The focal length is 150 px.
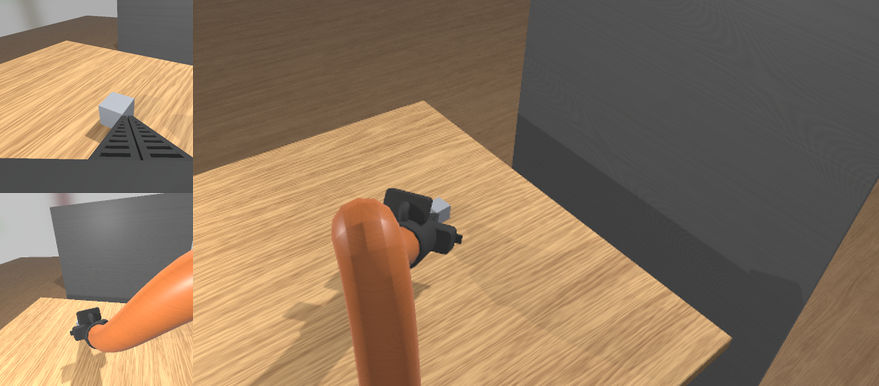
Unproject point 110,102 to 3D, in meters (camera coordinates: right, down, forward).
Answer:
(0.016, 0.006, 0.168)

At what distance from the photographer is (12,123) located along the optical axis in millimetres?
203

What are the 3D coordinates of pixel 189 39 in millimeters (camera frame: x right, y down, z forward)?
(336, -205, 520)

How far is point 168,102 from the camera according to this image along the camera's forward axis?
0.661 feet

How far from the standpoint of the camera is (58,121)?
197 millimetres

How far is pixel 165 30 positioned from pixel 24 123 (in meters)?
0.580

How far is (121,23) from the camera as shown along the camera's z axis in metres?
0.666

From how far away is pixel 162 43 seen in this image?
1.933 feet

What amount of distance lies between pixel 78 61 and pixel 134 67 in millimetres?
129

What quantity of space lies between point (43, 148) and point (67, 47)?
327 millimetres

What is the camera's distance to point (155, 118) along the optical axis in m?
0.180

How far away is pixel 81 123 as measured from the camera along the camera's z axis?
19.0 cm

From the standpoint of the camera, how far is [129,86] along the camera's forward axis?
9.60 inches

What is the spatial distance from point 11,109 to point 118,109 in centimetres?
16.3

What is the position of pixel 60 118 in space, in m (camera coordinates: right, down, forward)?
(-0.046, 0.029, 0.200)

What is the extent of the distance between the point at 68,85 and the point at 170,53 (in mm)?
499

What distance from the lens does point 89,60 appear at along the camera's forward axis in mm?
347
